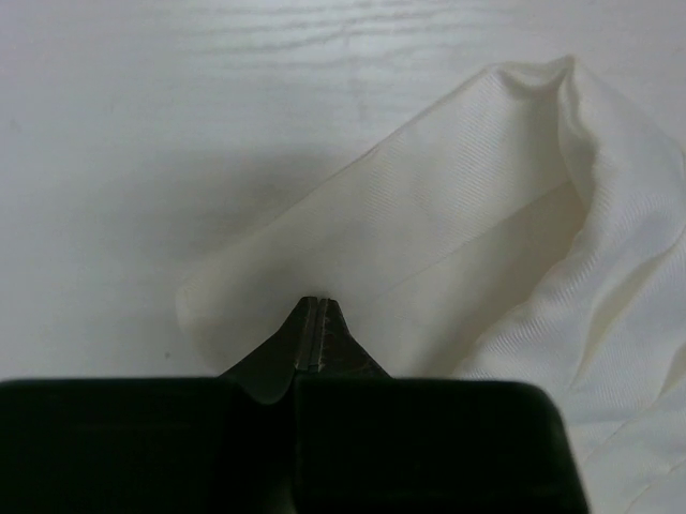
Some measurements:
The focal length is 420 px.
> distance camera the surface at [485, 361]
Somewhere near 14.2 centimetres.
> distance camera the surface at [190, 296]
Somewhere near 14.6 centimetres.
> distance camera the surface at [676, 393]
Somewhere near 16.0 centimetres.
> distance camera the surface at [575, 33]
Somewhere near 13.0 centimetres.
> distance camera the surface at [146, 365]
Somewhere near 15.4 centimetres.
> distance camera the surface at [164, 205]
Somewhere near 13.6 centimetres.
